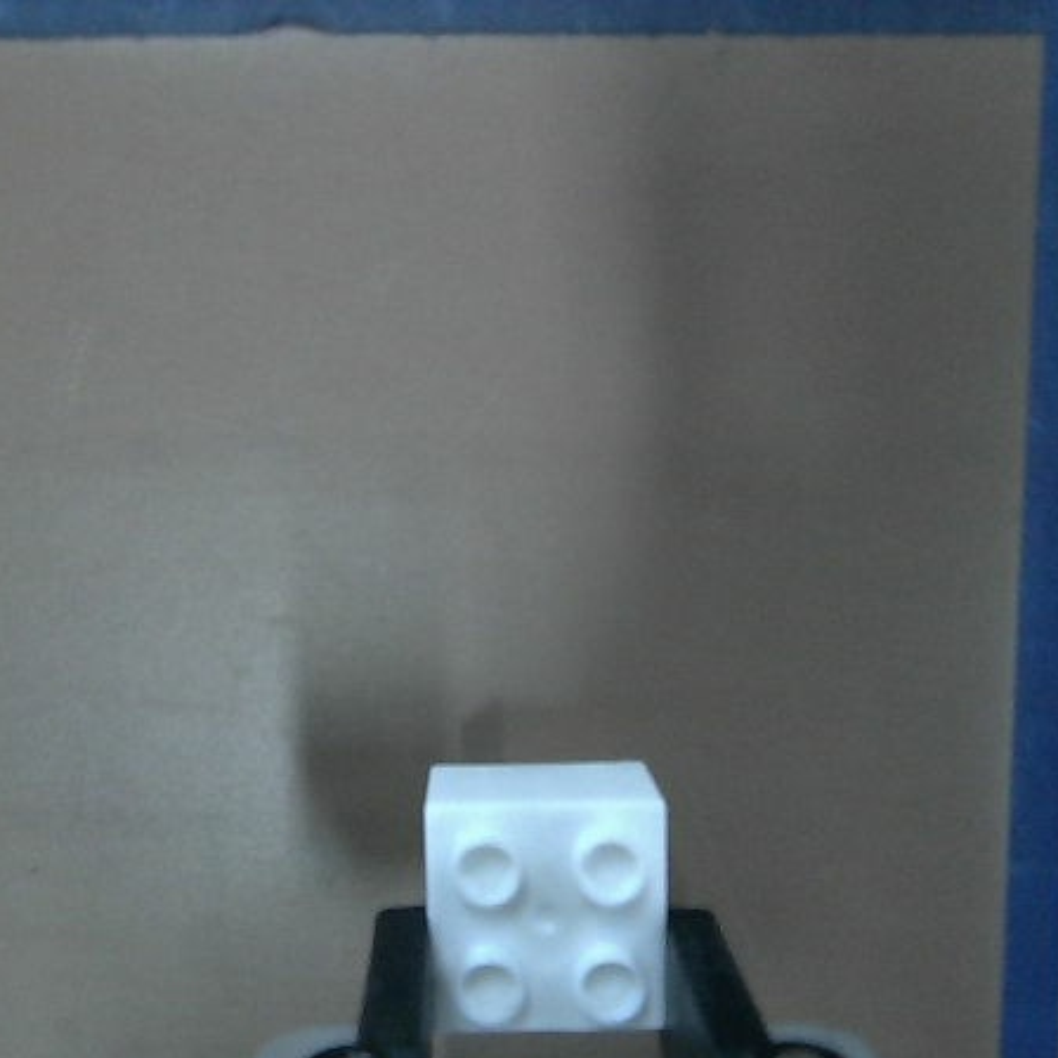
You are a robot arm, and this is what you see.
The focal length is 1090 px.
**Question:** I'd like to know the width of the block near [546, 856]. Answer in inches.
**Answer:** 1.2 in.

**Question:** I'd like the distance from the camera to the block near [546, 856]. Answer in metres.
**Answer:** 0.139 m.

